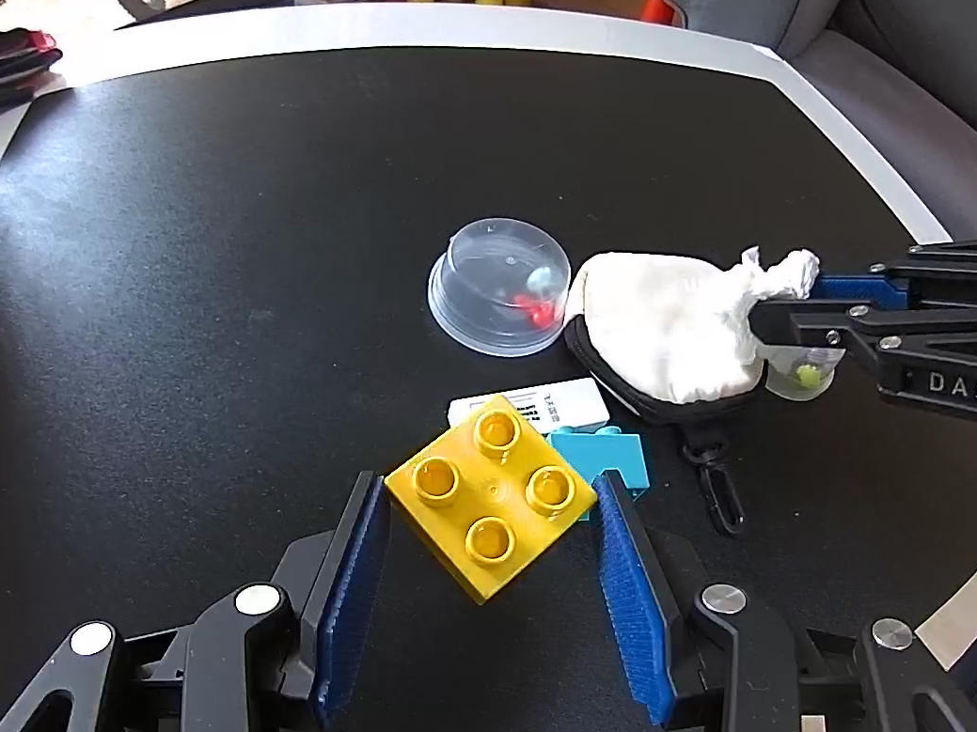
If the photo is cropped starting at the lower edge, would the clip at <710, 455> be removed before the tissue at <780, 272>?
yes
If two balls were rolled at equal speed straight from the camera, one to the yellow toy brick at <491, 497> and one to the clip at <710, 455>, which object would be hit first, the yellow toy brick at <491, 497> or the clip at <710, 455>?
the yellow toy brick
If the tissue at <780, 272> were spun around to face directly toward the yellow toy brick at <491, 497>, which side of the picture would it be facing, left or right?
left
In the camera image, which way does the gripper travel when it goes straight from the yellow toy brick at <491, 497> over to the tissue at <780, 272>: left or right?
right
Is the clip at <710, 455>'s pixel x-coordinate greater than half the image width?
yes
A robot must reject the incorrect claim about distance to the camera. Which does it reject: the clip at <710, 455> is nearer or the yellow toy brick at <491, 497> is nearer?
the clip is nearer
